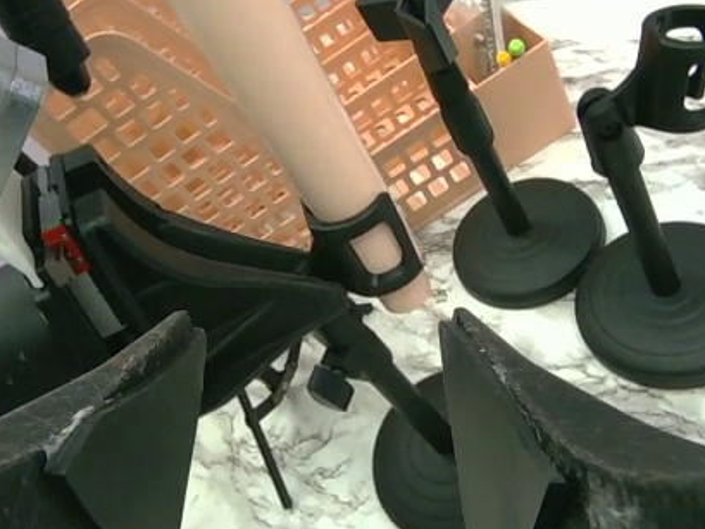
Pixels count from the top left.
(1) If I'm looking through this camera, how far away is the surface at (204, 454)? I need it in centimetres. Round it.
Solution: 53 centimetres
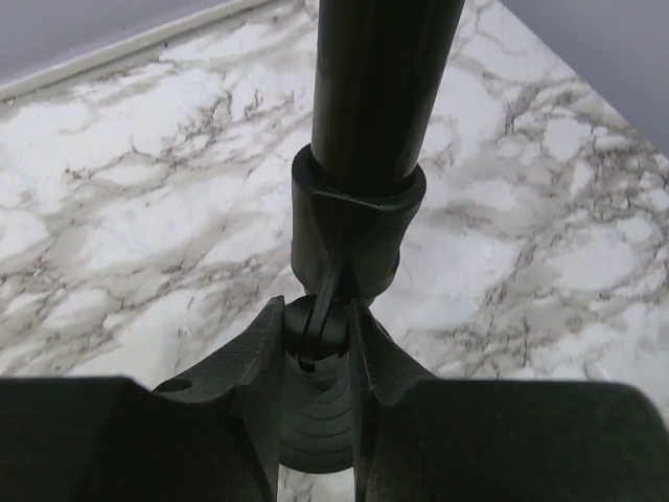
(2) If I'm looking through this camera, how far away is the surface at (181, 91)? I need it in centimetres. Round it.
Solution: 36 centimetres
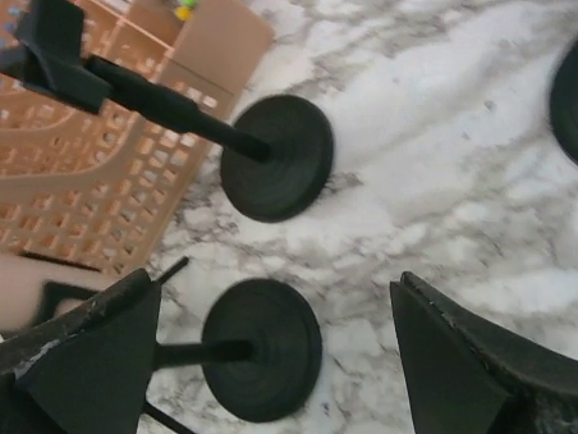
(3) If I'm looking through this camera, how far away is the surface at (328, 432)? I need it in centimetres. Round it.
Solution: 37 centimetres
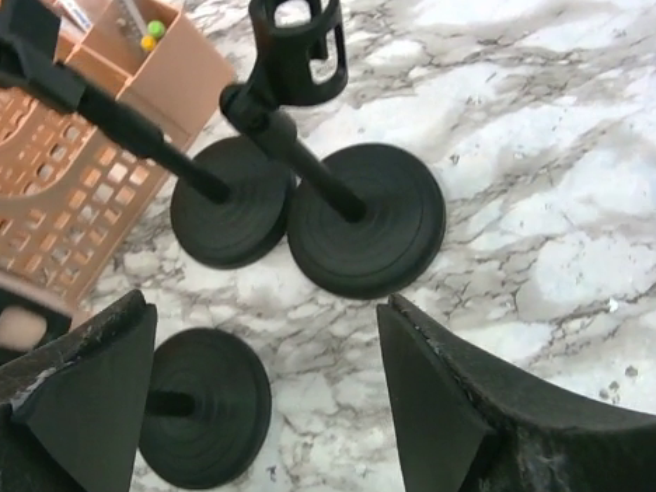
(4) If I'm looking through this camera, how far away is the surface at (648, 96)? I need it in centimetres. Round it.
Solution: 35 centimetres
